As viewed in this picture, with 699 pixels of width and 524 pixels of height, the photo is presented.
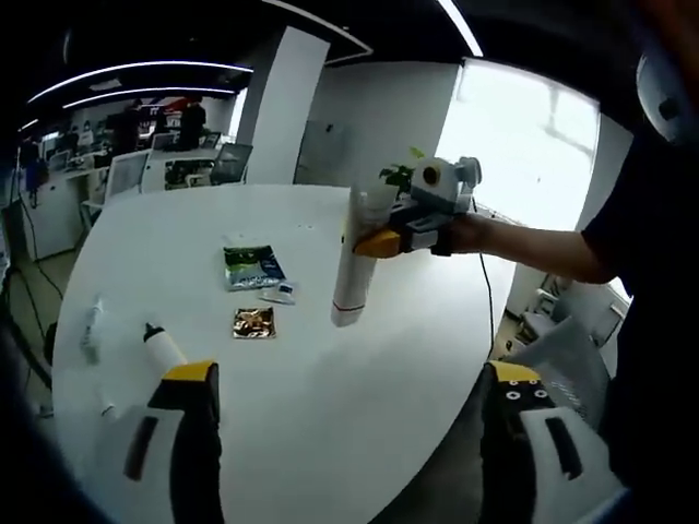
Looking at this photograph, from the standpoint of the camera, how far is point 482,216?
0.31 meters

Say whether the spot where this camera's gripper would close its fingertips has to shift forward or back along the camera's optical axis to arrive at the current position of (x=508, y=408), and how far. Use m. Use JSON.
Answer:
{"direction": "back", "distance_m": 0.067}

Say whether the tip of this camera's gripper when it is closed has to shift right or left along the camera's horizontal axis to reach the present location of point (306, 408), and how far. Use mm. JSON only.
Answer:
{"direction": "left", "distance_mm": 53}

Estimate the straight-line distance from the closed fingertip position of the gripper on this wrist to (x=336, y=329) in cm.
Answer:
24.1

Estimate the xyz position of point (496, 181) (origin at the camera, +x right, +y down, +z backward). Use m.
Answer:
(1.492, -0.841, -1.974)

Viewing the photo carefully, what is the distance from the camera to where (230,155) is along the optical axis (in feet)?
6.04

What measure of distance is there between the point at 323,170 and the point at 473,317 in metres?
3.38

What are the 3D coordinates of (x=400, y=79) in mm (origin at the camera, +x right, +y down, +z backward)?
(611, -2411, -2284)

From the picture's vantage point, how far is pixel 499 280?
0.75 m

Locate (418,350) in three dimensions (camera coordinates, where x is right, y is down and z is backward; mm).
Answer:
(108, 148, -353)

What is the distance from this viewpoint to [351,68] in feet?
8.74

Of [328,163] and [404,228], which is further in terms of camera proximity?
[328,163]

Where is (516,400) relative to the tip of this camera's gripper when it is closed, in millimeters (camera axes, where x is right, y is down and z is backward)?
(66, 4, 63)

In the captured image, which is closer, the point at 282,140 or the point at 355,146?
the point at 282,140

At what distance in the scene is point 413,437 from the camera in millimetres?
213

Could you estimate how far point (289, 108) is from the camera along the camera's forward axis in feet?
7.84

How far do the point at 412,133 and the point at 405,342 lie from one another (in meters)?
2.72

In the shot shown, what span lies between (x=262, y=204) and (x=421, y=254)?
59.5 centimetres

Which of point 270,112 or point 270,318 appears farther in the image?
point 270,112

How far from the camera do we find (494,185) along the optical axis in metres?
2.00

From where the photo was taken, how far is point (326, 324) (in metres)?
0.36

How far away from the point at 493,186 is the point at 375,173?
1502mm

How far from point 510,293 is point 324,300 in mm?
2388

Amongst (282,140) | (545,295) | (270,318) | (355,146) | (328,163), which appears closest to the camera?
(270,318)

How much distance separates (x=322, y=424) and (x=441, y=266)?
0.60 metres

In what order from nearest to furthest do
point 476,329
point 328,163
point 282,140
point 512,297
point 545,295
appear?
point 476,329 → point 545,295 → point 512,297 → point 282,140 → point 328,163

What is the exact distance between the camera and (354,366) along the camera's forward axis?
30.0cm
